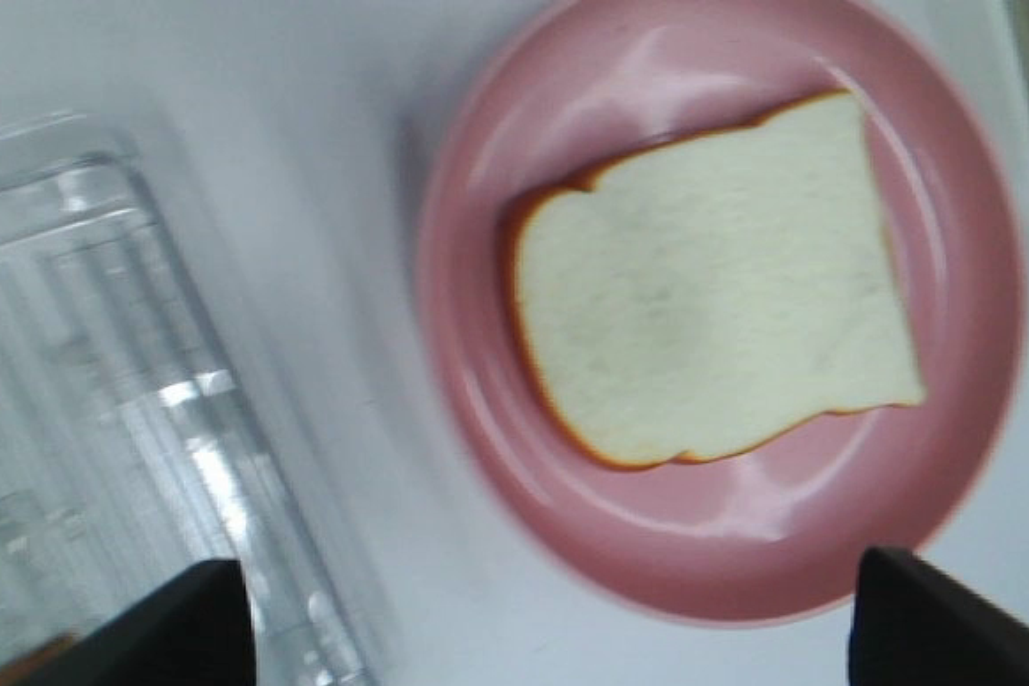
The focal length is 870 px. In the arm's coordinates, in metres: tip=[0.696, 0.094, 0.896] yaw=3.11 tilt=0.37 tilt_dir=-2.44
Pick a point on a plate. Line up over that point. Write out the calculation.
Plate: at (755, 538)
Where the gripper would land: (396, 421)
Offset right in the picture ≈ 0.124 m
Offset up in the picture ≈ -0.043 m
Picture right, in the arm's axes = (cos(yaw), sin(yaw)) = (cos(3.11), sin(3.11)) = (-1.000, 0.032)
Picture up, in the arm's axes = (-sin(yaw), cos(yaw)) = (-0.032, -1.000)
Move = offset right × picture right + offset up × picture up = 0.124 × (-1.000, 0.032) + (-0.043) × (-0.032, -1.000) = (-0.123, 0.047) m
New position = tip + move = (0.696, 0.094) + (-0.123, 0.047) = (0.573, 0.141) m
Length of the move = √((-0.123)² + 0.047²) = 0.132 m
Already lined up (within 0.02 m)? 0.132 ≥ 0.02, so no
